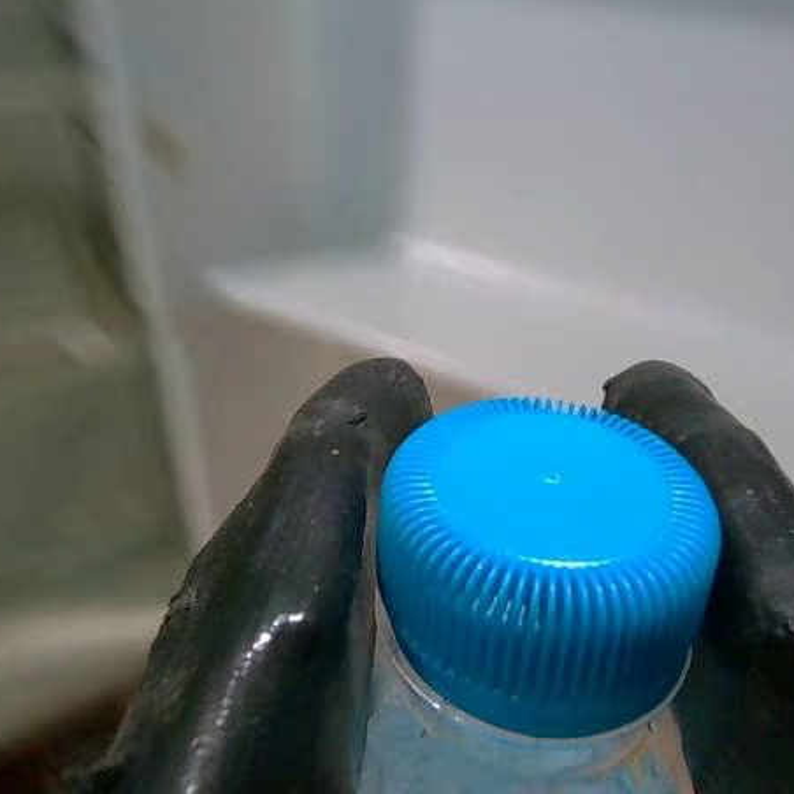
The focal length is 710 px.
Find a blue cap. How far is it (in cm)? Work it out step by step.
Position in the image: (550, 534)
Edges: (377, 541), (707, 595)
Span in the image = √((707 - 377)² + (595 - 541)²) = 334 px
Actual span ≈ 3.0 cm
Distance from the camera = focal length × actual span / span in the image = 710 × 3.0 / 334 = 6.4 cm
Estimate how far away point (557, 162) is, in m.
0.245
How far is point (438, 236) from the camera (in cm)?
28.1
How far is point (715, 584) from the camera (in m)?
0.064
